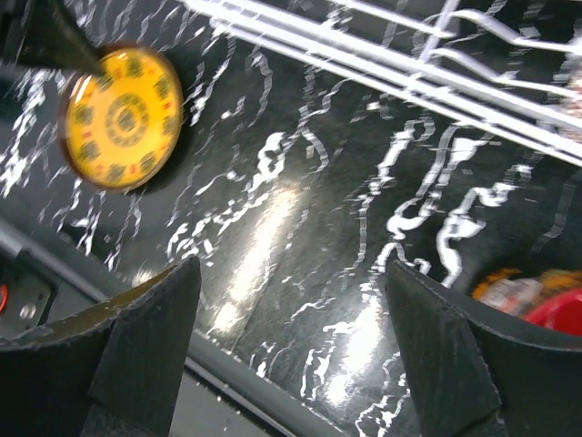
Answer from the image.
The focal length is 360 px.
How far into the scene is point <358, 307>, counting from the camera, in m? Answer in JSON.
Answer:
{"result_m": 0.299}
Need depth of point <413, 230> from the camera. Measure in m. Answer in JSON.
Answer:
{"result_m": 0.288}
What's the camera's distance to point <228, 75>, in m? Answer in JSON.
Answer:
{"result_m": 0.337}
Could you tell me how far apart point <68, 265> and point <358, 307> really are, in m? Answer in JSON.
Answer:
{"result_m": 0.318}
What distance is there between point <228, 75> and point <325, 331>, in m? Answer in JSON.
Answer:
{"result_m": 0.252}
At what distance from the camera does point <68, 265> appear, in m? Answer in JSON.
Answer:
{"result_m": 0.390}
